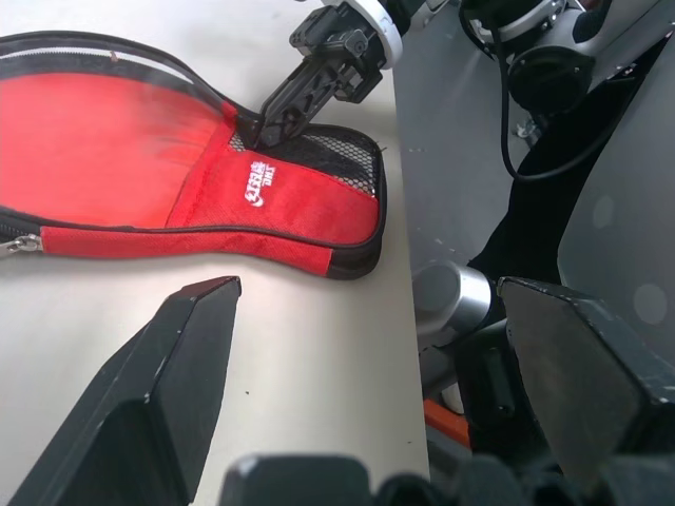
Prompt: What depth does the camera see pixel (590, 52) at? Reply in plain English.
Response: In camera coordinates, pixel (590, 52) has a depth of 28.6 cm.

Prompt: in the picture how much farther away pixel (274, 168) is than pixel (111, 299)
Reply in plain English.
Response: Relative to the camera, pixel (274, 168) is deeper than pixel (111, 299) by 6.3 cm.

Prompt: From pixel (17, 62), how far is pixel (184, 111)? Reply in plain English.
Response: Going straight from pixel (17, 62) to pixel (184, 111) covers 9.2 cm.

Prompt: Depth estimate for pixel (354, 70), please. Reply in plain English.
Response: Relative to the camera, pixel (354, 70) sits at a depth of 27.8 cm.

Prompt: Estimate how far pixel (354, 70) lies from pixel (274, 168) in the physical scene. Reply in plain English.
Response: The direct distance between pixel (274, 168) and pixel (354, 70) works out to 8.6 cm.

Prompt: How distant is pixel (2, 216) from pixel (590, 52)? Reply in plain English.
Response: The actual distance between pixel (590, 52) and pixel (2, 216) is close to 36.7 cm.

